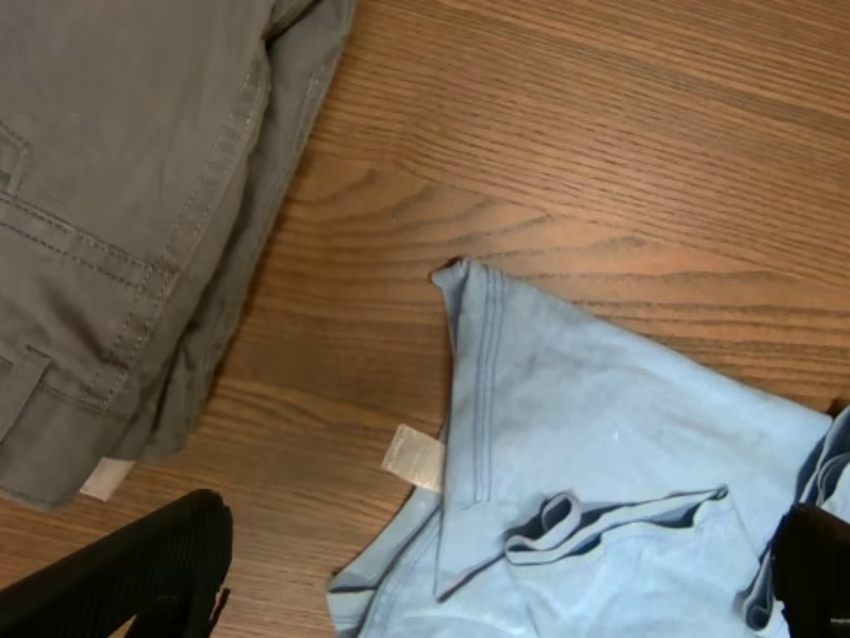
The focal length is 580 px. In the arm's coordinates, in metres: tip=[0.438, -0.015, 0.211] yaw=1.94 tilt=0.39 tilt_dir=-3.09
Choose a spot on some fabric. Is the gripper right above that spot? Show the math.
Fabric: at (128, 107)
Going straight down, the gripper lands at: (454, 351)
Offset right in the image ≈ -0.116 m
Offset up in the image ≈ 0.097 m
Image right, in the arm's axes = (cos(yaw), sin(yaw)) = (cos(1.94), sin(1.94)) = (-0.361, 0.933)
Image up, in the arm's axes = (-sin(yaw), cos(yaw)) = (-0.933, -0.361)
Move = offset right · image right + offset up · image up = -0.116 · (-0.361, 0.933) + 0.097 · (-0.933, -0.361) = (-0.049, -0.143) m
Goal = tip + move = (0.438, -0.015) + (-0.049, -0.143) = (0.389, -0.158) m
Length of the move = √((-0.049)² + (-0.143)²) = 0.151 m
Lined up (within 0.02 m)? 0.151 ≥ 0.02, so no
